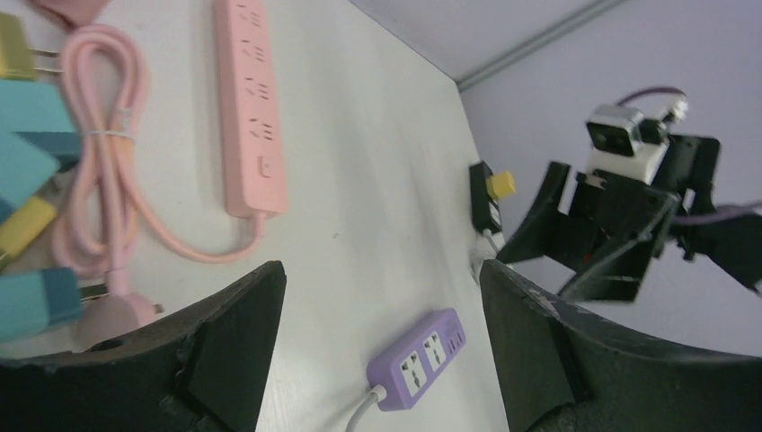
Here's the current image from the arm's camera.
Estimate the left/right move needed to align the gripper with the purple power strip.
Right 2.0 centimeters
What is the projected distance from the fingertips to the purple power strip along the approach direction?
4.5 centimeters
